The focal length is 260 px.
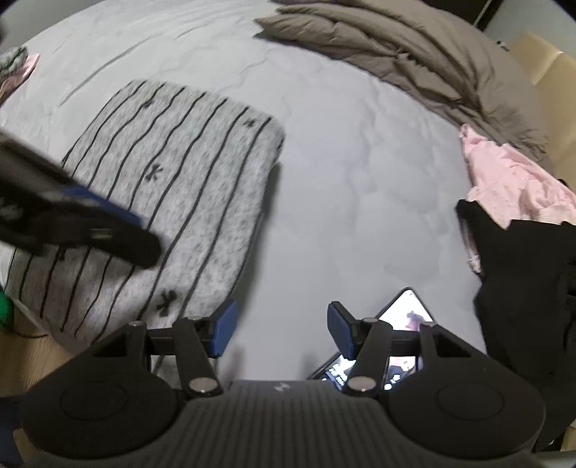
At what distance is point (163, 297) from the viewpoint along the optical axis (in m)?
0.176

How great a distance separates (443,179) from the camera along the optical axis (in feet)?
1.321

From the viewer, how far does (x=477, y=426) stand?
3.5 centimetres

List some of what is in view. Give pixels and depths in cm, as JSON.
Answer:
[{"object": "brown duvet", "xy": [413, 47], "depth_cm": 46.0}, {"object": "pink garment", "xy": [511, 179], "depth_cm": 39.2}, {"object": "lit phone", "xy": [406, 309], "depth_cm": 26.1}]

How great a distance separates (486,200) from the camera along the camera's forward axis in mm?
380

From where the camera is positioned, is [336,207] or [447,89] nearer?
[336,207]

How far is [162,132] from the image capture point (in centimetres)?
22.3

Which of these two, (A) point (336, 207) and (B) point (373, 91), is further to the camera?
(B) point (373, 91)

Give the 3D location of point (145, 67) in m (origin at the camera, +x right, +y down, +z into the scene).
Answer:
(-0.252, -0.315, 0.362)

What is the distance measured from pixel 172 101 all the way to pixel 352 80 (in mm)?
406

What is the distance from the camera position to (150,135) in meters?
0.220

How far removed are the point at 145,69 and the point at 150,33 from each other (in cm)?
19.7

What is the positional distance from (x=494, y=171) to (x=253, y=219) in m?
0.502

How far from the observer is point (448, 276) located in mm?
307

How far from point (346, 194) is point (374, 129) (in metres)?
0.174

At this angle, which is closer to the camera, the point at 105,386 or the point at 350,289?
the point at 105,386

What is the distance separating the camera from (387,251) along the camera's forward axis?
0.296 m

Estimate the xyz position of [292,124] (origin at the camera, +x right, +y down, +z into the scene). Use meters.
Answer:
(0.010, -0.173, 0.366)
